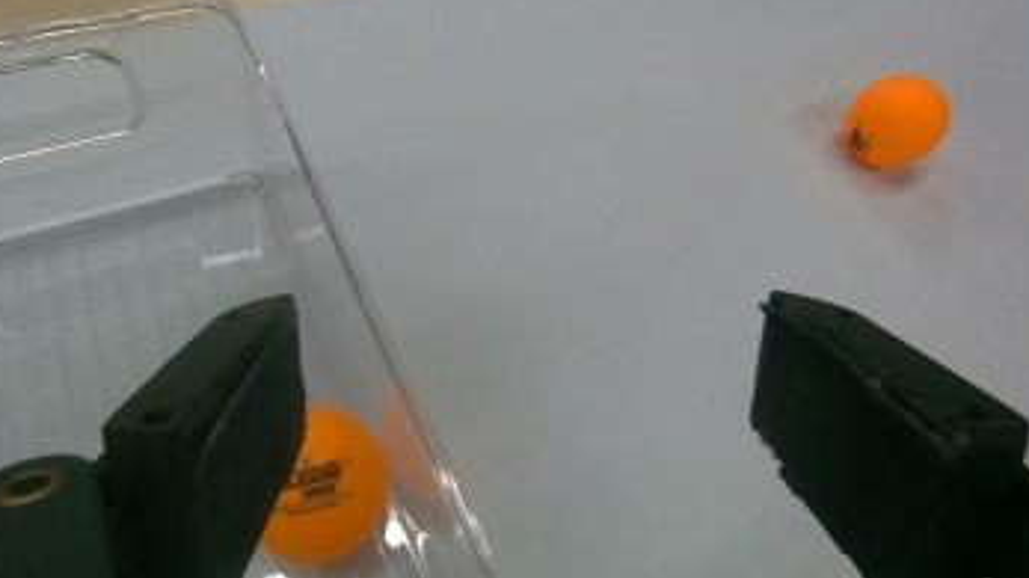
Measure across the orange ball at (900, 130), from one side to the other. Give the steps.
Real size: about 3.6 cm
Edges: (878, 85), (915, 159)
Size in pixels = sqrt((915 - 878)^2 + (159 - 85)^2) = 83 px
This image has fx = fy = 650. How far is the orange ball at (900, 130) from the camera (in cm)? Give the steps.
Depth = focal length * real size / size in pixels = 650 * 3.6 / 83 = 28.2 cm
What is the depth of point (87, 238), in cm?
23.8
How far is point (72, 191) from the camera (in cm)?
24.9
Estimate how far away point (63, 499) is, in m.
0.060
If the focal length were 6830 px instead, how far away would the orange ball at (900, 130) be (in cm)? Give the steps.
Depth = focal length * real size / size in pixels = 6830 * 3.6 / 83 = 296.2 cm
